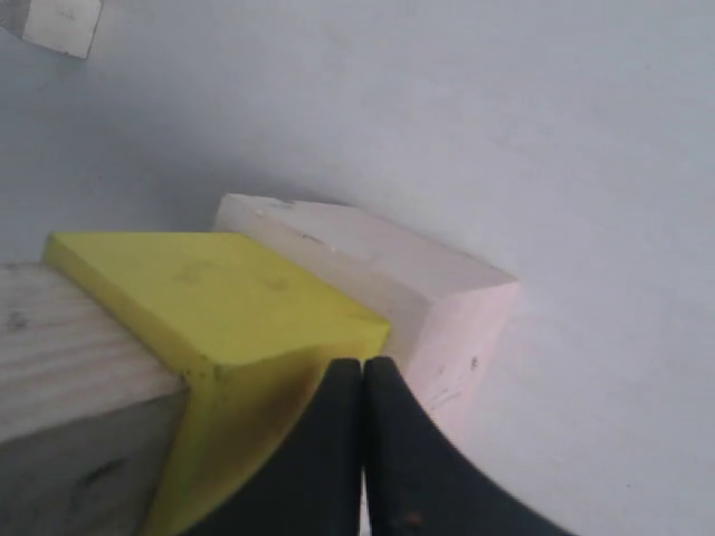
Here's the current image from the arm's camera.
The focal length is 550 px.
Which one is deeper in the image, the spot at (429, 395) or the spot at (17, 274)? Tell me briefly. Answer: The spot at (429, 395).
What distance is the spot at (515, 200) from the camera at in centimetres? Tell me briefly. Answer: Close to 20.9 centimetres.
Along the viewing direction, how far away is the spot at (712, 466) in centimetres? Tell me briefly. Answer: 17.5 centimetres from the camera.
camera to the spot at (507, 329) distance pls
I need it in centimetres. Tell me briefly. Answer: Close to 21.1 centimetres.
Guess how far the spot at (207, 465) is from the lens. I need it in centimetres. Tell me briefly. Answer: About 10.3 centimetres.
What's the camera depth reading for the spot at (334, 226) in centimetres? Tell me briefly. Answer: It's roughly 18.9 centimetres from the lens.
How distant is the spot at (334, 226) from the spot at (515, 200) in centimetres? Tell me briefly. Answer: The distance is about 7.2 centimetres.
